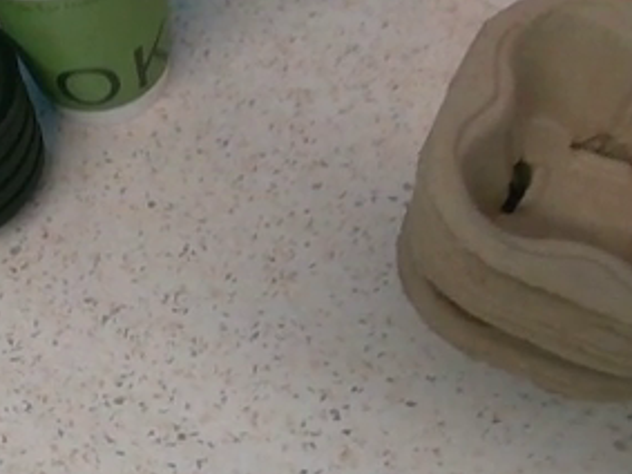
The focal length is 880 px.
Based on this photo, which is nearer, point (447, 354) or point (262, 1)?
point (447, 354)

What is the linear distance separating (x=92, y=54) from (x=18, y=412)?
147 mm

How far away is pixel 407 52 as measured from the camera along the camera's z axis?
0.420 meters

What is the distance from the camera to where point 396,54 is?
1.374 feet

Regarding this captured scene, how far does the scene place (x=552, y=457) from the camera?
0.328 meters

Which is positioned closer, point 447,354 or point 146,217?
point 447,354

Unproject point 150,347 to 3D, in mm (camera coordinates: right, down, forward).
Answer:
(-67, 45, 346)

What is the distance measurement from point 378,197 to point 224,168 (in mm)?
68

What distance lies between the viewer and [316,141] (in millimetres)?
395

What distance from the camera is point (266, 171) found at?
38.8cm

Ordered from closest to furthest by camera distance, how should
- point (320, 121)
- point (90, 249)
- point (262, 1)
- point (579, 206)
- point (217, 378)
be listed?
point (579, 206) → point (217, 378) → point (90, 249) → point (320, 121) → point (262, 1)

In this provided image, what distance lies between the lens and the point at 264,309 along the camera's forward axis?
0.355 meters

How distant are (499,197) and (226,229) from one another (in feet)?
0.406

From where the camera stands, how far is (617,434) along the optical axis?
0.333 meters

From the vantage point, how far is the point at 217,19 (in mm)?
431

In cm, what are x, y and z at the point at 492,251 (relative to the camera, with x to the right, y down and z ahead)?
(4.7, 0.4, 24.8)

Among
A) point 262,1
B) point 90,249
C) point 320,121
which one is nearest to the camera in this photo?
point 90,249

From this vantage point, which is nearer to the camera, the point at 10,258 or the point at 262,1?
the point at 10,258

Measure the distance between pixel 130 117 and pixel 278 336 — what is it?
0.129 m

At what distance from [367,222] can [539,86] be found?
0.101 meters

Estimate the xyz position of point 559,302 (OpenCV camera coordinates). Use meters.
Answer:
(0.065, 0.018, 0.252)

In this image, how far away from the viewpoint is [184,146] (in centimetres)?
39.4

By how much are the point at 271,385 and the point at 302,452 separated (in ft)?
0.094
